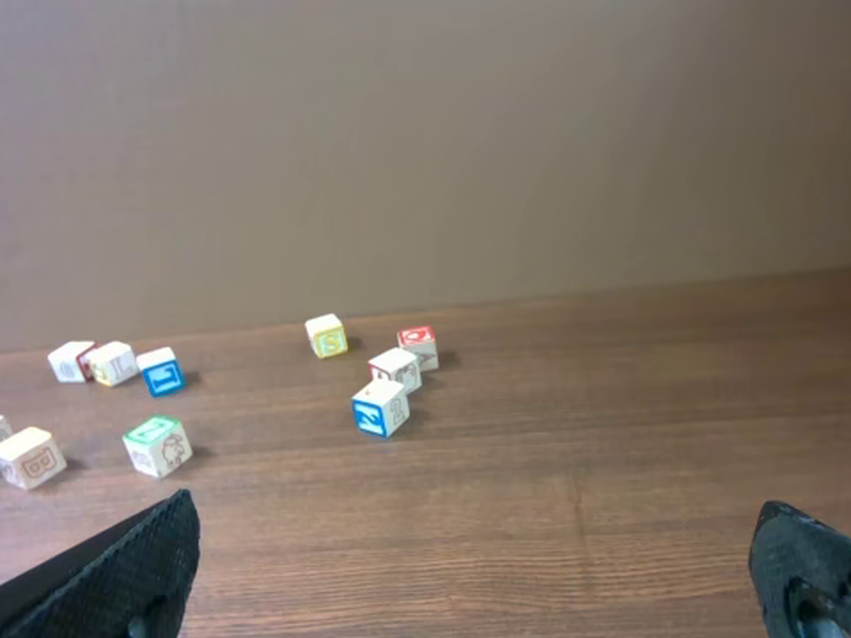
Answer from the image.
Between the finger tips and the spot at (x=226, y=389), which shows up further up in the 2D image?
The spot at (x=226, y=389).
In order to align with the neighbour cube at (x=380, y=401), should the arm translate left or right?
Left.
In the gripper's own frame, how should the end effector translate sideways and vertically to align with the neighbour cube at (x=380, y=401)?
Left: 0.072 m and down: 0.164 m.
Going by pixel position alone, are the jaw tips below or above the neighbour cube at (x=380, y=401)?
Below.
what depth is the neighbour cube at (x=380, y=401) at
0.430 m.
